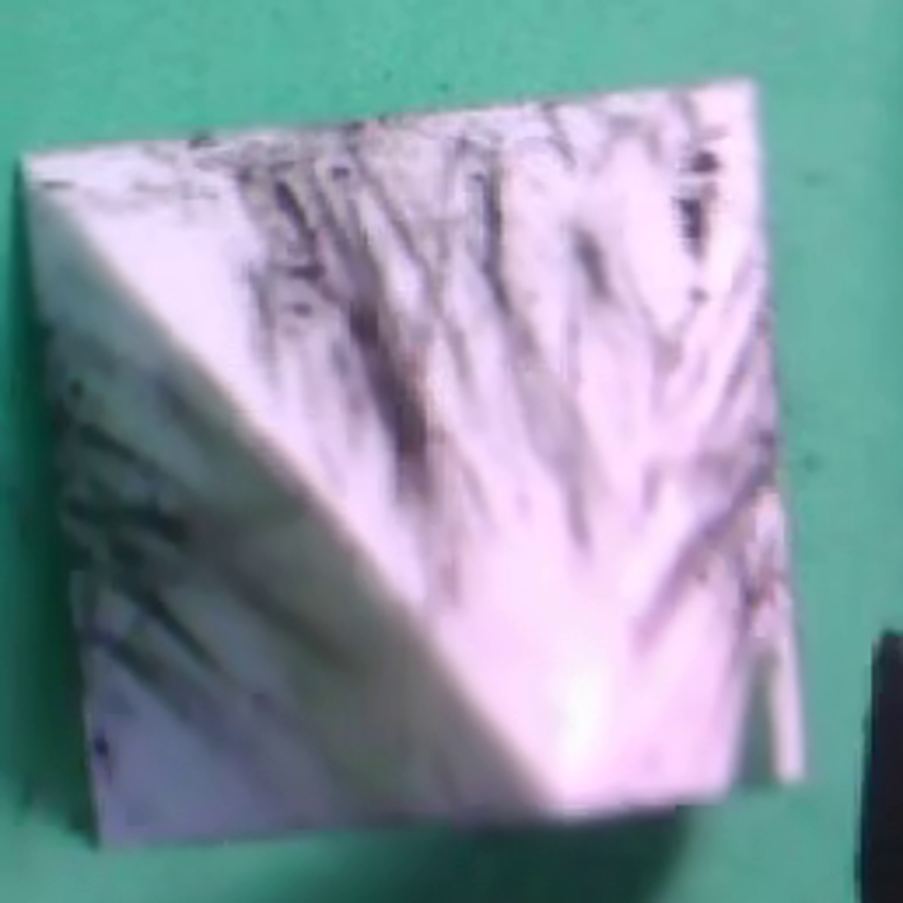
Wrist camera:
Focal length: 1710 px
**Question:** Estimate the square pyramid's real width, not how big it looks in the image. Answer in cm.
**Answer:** 6.2cm.

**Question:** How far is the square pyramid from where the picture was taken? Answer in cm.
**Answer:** 14.4cm.

